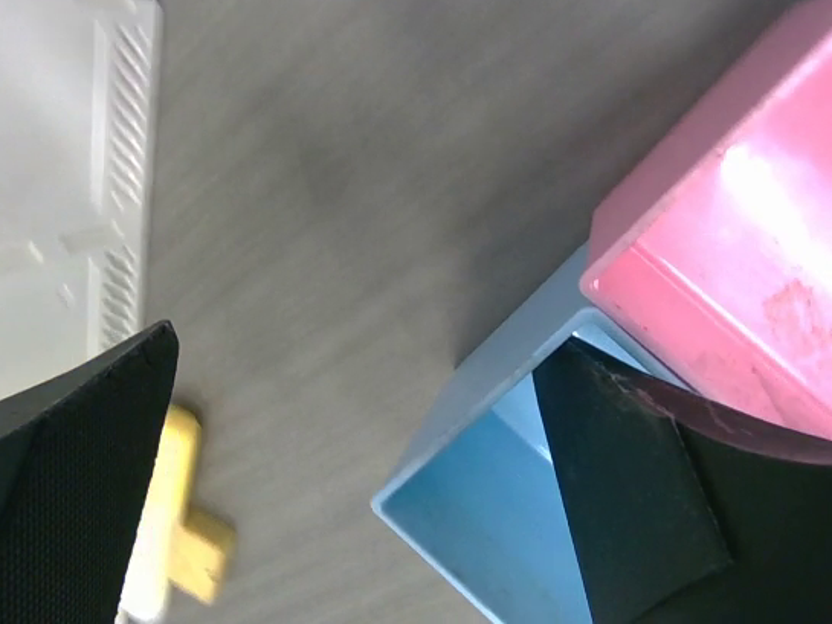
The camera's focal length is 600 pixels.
So if I just push forward from here, do I pass within 5 cm of the pink bin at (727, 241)? Reply YES or NO. Answer: NO.
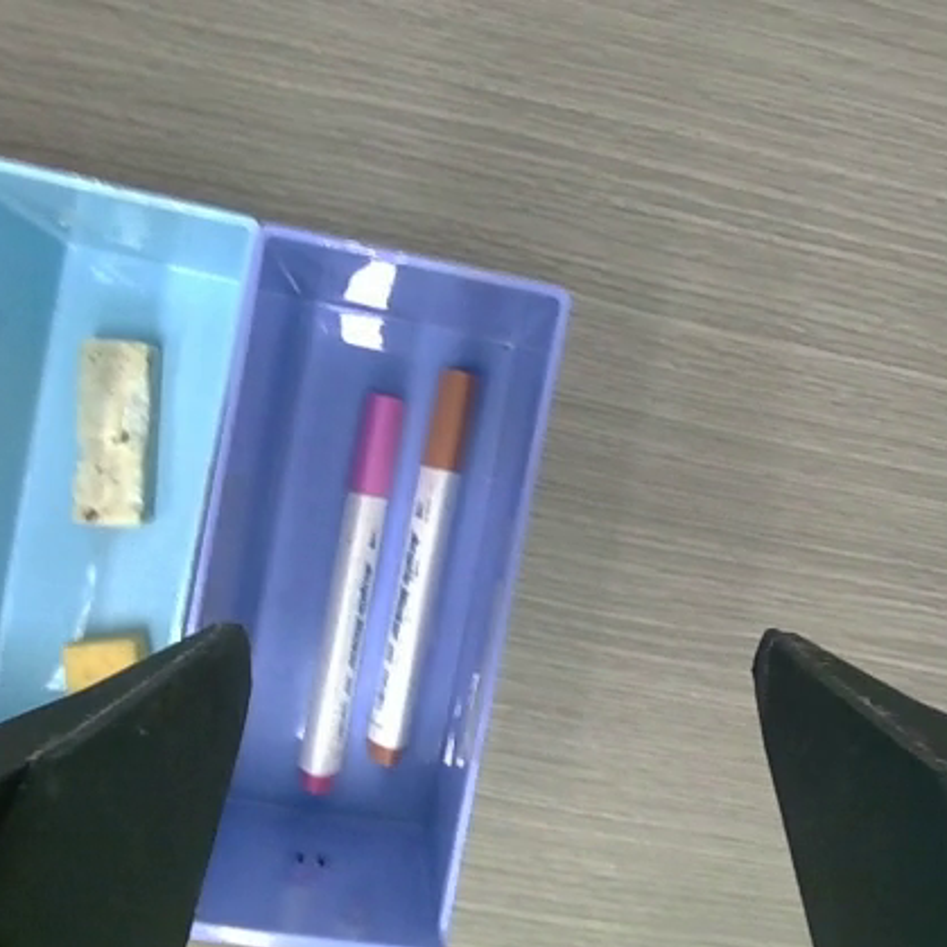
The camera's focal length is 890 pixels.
So if I just push forward from here, do I pass within 3 cm of the pink cap at (371, 473)? Reply YES or NO. Answer: NO.
